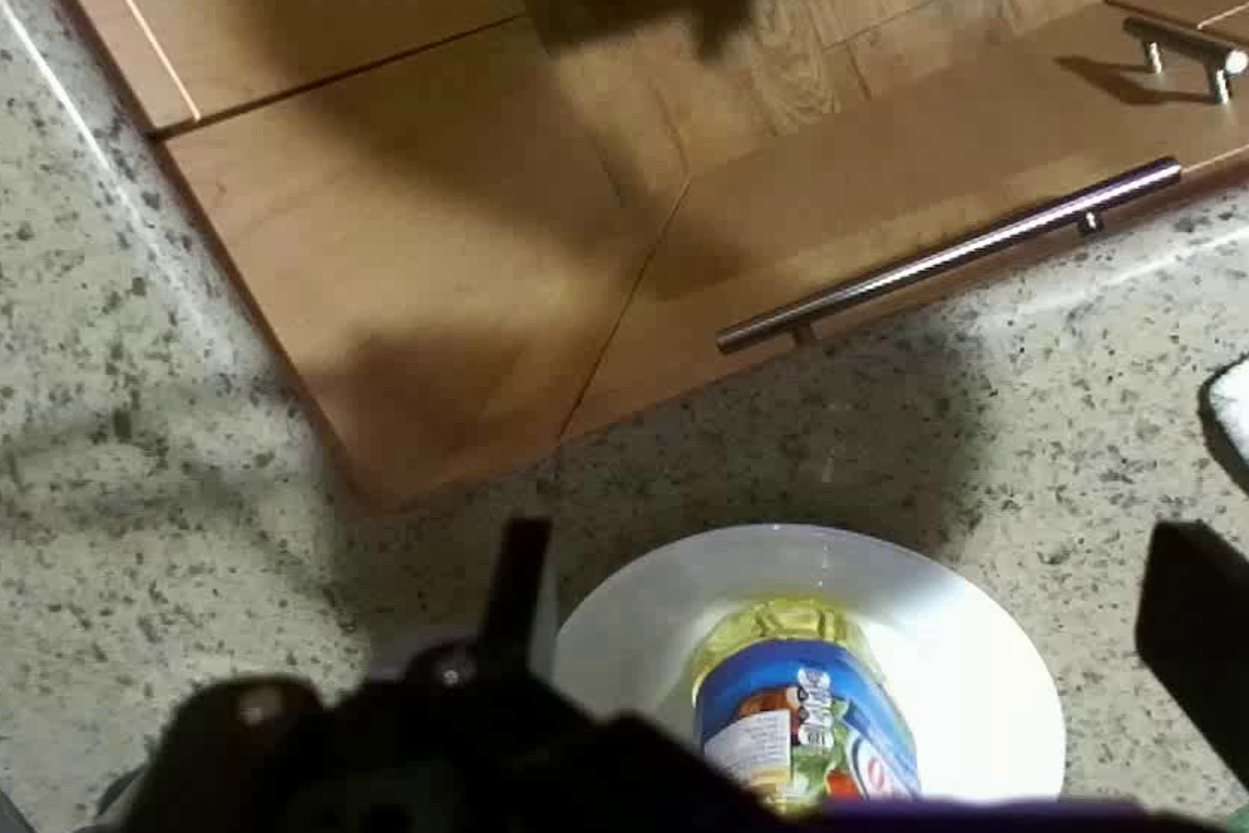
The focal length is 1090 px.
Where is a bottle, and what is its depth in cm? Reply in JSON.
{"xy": [800, 729], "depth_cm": 38.1}
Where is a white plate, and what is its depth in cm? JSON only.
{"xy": [959, 659], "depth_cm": 44.3}
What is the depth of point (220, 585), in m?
0.496
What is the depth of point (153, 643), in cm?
51.6
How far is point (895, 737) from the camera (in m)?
0.416
